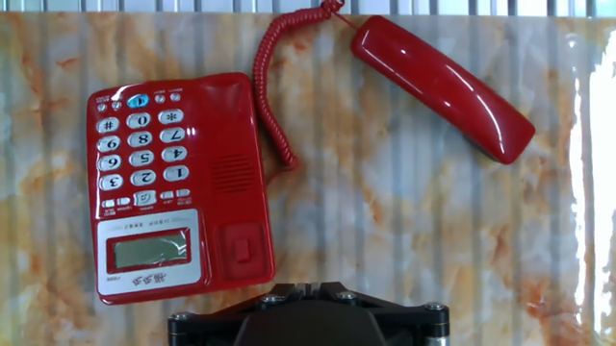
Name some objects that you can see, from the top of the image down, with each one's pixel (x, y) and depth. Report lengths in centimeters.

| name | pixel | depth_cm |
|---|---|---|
| red coiled cord | [282, 23] | 43.1 |
| red telephone handset | [436, 80] | 40.3 |
| red telephone handset | [178, 203] | 40.3 |

